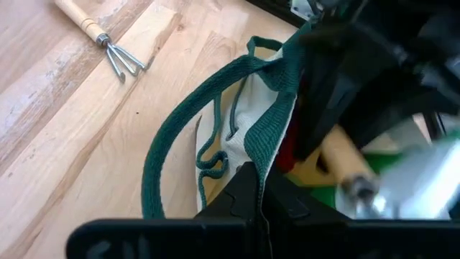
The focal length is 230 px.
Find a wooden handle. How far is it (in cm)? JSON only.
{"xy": [347, 165], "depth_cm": 12.0}
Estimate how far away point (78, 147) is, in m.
0.21
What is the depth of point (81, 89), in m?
0.23
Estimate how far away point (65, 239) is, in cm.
17.4
